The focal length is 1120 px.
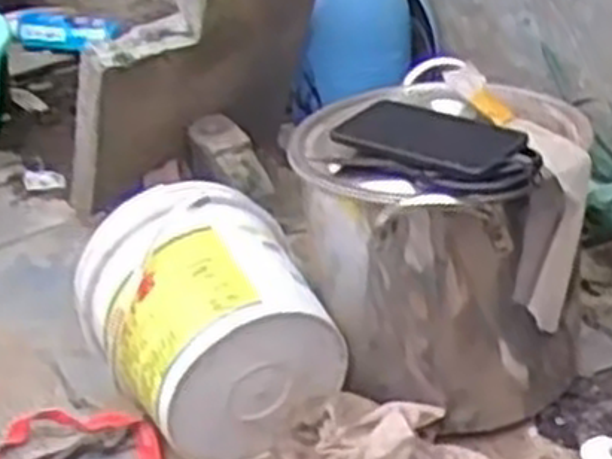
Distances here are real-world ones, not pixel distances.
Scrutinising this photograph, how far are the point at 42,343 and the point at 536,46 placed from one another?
2.142 ft

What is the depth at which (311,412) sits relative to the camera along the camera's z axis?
3.343 feet

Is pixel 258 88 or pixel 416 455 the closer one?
pixel 416 455

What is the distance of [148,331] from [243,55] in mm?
478

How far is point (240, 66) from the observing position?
1.338 m

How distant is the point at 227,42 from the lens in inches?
50.19

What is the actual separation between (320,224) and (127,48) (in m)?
0.316

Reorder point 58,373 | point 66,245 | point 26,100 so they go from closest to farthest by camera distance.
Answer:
1. point 58,373
2. point 66,245
3. point 26,100

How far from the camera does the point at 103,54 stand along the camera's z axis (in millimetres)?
1169

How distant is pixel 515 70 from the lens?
1364mm

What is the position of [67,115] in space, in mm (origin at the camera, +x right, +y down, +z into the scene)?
(-336, -162, 1650)

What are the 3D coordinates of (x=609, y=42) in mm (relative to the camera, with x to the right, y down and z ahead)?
(343, -213, 1240)

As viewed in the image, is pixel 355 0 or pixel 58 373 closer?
pixel 58 373

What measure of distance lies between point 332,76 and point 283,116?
9.6 cm

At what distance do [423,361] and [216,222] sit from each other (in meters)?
0.228

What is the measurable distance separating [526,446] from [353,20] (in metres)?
0.617

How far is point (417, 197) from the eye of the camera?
86.4 cm

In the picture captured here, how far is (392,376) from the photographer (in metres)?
1.087

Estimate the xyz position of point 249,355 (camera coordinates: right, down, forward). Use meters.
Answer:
(-0.046, 0.105, 0.942)

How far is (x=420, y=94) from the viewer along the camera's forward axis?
1059mm

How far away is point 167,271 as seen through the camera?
3.212ft

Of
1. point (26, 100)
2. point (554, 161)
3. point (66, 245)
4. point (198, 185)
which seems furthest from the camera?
point (26, 100)
